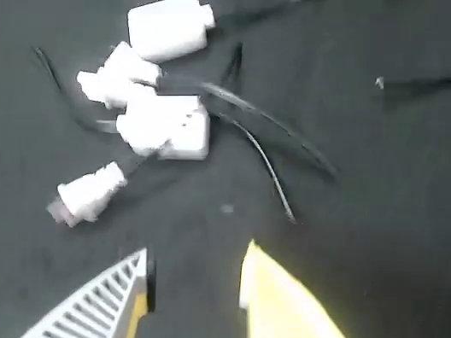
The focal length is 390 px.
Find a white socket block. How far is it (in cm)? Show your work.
Location: (167, 29)
Opposite edges: (130, 39), (213, 17)
Apparent size = √((213 − 130)² + (39 − 17)²) = 86 px
Real size ≈ 6.1 cm
Distance from the camera = focal length × real size / apparent size = 390 × 6.1 / 86 = 27.7 cm
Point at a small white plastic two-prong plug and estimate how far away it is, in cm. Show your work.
Location: (84, 196)
Opposite edges: (51, 214), (126, 181)
Apparent size = √((126 − 51)² + (214 − 181)²) = 82 px
Real size ≈ 5.4 cm
Distance from the camera = focal length × real size / apparent size = 390 × 5.4 / 82 = 25.7 cm
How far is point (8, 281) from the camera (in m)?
0.255
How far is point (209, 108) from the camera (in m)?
0.264
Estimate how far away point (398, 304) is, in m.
0.204
